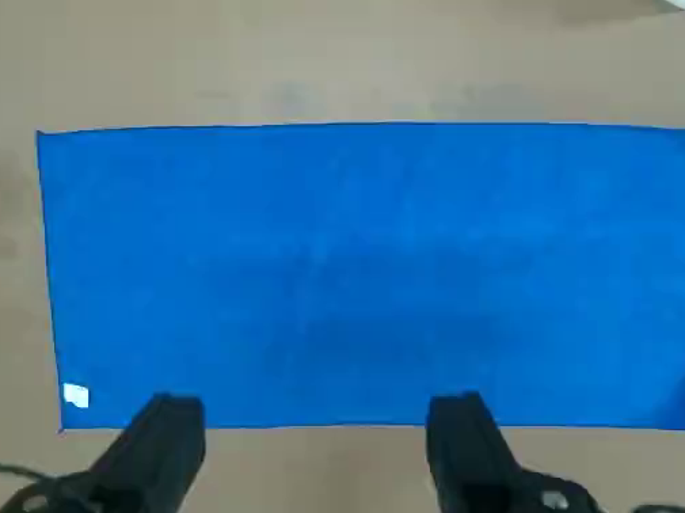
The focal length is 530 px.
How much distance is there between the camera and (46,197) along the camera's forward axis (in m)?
0.577

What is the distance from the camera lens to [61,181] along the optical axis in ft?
1.882

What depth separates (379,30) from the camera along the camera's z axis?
21.39 inches

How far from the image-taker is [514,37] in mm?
541

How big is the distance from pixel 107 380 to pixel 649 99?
67.9 cm

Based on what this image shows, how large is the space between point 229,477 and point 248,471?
24 millimetres

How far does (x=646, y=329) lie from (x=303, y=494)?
445 mm

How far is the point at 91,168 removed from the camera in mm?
571

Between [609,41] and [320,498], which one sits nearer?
[609,41]

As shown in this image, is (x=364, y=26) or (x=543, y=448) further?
(x=543, y=448)

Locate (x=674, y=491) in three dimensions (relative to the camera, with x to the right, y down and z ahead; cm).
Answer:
(39.9, 28.3, 62.6)

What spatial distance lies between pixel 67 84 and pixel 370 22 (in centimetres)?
33.2

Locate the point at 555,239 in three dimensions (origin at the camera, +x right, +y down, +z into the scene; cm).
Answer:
(23.5, -1.9, 57.4)

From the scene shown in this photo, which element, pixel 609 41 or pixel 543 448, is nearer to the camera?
pixel 609 41

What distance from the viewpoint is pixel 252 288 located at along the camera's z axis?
1.933ft

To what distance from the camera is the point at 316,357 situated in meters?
0.602

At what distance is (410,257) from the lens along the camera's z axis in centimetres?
58.0

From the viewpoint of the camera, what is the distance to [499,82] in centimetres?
54.9

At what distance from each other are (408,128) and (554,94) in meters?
0.160

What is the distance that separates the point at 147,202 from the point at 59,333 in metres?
0.185

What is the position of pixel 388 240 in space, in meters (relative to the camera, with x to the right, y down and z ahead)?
(0.051, -0.017, 0.577)
